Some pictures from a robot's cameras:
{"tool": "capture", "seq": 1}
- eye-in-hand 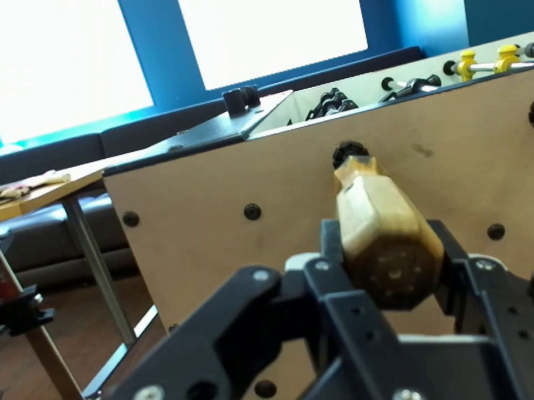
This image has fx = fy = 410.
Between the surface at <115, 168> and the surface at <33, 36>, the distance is 3.5m.
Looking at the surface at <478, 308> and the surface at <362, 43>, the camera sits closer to the surface at <478, 308>.
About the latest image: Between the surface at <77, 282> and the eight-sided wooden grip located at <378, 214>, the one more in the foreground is the eight-sided wooden grip located at <378, 214>.
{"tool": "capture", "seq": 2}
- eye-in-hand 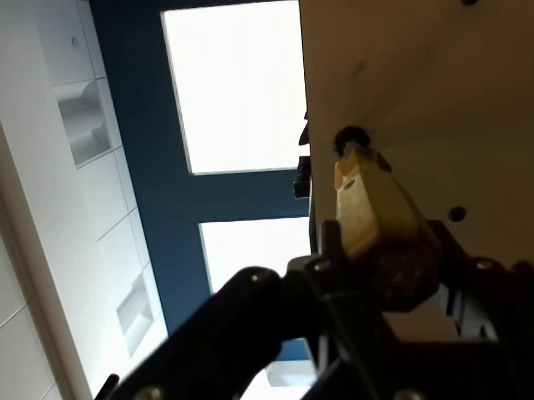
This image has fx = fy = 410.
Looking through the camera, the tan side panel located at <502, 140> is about 0.3m away.
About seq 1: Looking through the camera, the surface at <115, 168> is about 0.3m away.
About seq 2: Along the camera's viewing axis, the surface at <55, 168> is 3.0m out.
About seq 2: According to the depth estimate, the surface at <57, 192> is 3.0m from the camera.
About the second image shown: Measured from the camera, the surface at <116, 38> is 3.4m away.
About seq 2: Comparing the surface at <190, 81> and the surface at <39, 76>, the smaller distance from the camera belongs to the surface at <39, 76>.
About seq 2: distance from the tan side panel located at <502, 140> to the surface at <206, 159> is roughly 3.5m
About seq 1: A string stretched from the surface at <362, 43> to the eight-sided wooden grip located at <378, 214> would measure 3.2m.
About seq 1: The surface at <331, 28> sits 3.1m from the camera.
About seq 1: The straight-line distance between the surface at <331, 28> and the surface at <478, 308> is 3.3m.
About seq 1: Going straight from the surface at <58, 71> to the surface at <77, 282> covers 1.9m.
